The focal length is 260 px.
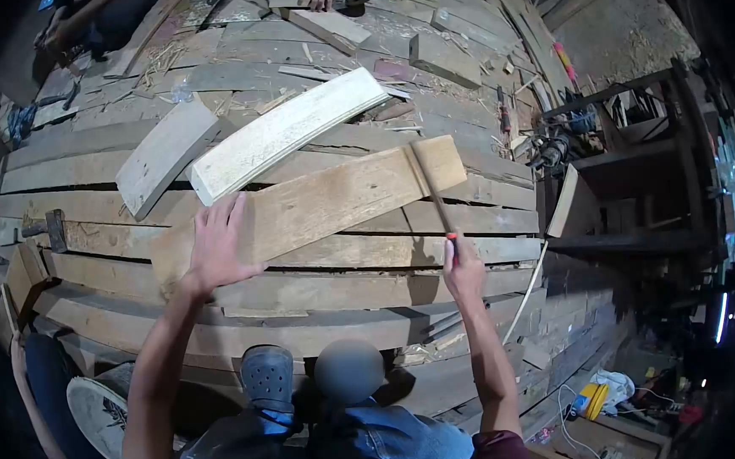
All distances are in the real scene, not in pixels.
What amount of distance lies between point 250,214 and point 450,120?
70.5cm

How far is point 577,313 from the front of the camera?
108.0cm

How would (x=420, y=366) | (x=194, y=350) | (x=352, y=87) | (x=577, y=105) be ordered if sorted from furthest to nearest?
(x=577, y=105), (x=420, y=366), (x=352, y=87), (x=194, y=350)

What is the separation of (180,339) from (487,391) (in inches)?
19.13

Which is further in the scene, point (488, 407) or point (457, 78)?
point (457, 78)

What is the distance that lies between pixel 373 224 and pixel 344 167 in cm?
15.3

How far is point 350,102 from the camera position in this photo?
52.5cm

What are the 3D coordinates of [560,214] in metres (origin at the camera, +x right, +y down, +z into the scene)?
(0.735, -0.056, 0.790)

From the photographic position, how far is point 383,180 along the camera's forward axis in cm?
48.8

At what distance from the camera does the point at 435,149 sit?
0.531 metres

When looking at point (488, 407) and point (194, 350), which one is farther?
point (194, 350)

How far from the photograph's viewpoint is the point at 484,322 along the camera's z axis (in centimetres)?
42.7

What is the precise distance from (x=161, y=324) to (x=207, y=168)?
296 millimetres

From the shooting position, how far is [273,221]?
0.420m

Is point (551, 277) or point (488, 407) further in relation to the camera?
point (551, 277)

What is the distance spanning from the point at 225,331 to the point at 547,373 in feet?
4.676

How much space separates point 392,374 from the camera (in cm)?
65.6

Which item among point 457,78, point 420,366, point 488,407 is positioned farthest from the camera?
point 457,78

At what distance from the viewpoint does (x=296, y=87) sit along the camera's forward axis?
2.070ft

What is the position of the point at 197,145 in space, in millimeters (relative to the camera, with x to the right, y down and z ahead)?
(-318, -157, 393)

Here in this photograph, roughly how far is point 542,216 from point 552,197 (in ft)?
0.313

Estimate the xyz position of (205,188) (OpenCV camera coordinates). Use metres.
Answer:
(-0.303, -0.077, 0.416)

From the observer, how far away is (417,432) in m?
0.239
